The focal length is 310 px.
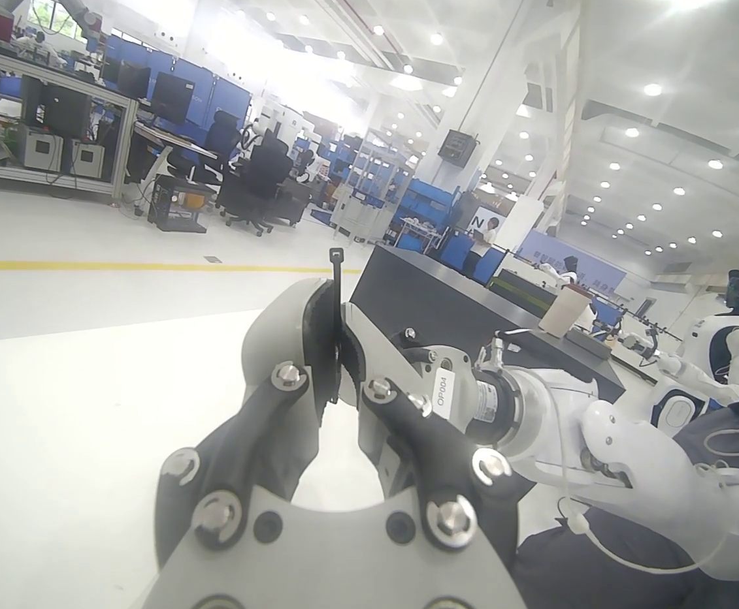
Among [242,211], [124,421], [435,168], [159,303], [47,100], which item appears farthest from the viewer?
[435,168]

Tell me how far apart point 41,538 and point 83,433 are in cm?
12.6

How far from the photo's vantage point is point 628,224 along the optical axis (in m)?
7.86

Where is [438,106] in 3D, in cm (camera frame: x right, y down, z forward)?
(165.2, -472.3, 759.7)

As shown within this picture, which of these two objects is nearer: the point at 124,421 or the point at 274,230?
the point at 124,421

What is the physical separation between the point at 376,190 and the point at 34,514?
6649 mm

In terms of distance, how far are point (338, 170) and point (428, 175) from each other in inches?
80.09

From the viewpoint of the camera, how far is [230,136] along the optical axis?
12.196 feet

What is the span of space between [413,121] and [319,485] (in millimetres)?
8782

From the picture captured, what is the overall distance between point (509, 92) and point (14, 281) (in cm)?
851.1

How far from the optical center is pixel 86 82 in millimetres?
2053

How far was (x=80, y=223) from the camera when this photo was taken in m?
2.11

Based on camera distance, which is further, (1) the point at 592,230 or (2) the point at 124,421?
(1) the point at 592,230

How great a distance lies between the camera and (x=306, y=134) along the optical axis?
472.1cm

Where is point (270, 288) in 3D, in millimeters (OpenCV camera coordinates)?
(-862, -144, 2666)

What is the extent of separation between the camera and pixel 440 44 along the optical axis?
7138 mm

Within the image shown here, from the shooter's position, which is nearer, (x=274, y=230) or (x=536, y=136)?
(x=274, y=230)

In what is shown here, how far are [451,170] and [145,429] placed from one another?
7665 mm

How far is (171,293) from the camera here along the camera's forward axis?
189.9 centimetres

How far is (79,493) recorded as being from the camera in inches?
11.19

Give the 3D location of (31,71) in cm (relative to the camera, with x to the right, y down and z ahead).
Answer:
(-231.7, -162.3, 175.1)

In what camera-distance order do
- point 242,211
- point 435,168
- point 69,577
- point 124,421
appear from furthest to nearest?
point 435,168, point 242,211, point 124,421, point 69,577

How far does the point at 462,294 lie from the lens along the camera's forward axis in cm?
91.3
